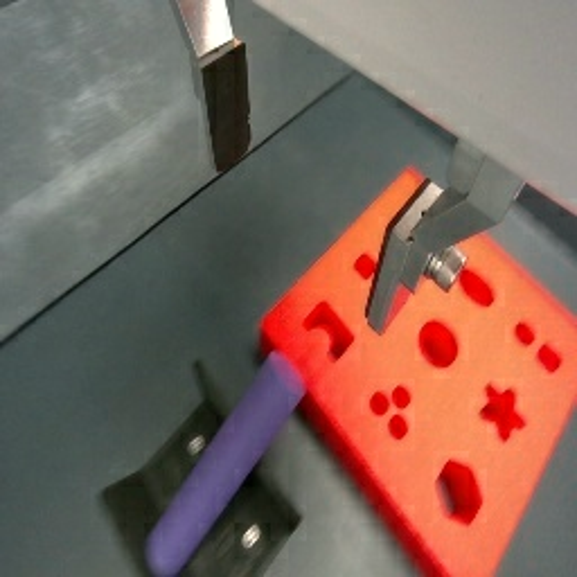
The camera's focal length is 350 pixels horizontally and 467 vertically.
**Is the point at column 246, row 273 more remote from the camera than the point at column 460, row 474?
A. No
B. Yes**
B

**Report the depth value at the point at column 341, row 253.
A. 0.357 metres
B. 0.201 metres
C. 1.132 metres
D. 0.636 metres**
A

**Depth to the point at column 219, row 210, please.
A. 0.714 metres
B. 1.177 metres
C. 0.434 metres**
C

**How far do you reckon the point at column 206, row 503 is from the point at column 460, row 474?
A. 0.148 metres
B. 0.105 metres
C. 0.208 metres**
C

